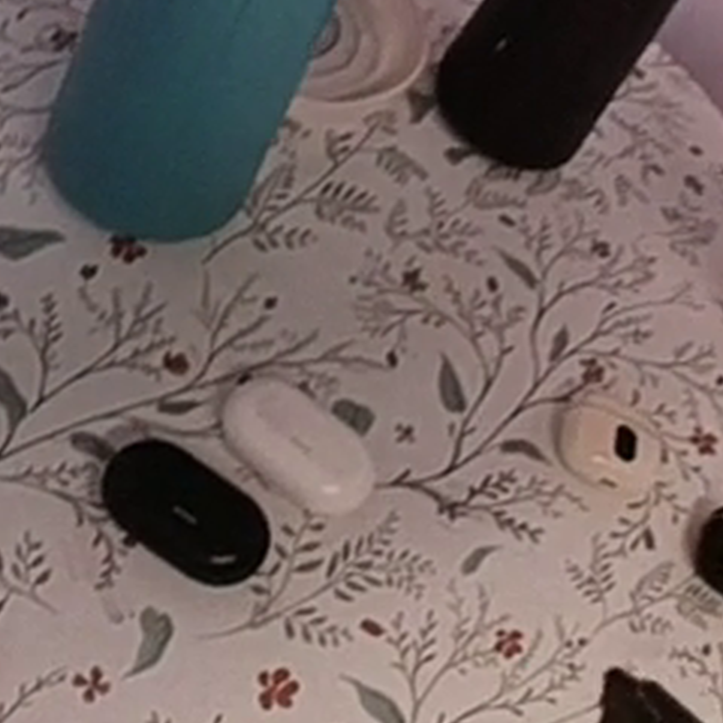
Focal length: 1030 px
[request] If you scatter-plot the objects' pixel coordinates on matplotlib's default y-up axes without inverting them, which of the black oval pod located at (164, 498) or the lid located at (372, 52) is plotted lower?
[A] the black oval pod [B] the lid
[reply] [B] the lid
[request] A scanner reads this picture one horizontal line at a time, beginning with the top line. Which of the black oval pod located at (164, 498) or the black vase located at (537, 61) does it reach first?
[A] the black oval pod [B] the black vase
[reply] [B] the black vase
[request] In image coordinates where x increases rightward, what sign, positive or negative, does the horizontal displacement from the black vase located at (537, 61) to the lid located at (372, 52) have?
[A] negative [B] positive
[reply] [A] negative
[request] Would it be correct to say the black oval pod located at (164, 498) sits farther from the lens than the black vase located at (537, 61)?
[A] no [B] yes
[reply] [A] no
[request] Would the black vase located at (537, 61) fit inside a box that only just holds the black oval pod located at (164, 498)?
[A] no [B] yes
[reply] [A] no
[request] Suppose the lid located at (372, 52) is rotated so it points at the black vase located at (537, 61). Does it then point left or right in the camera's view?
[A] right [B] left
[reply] [A] right
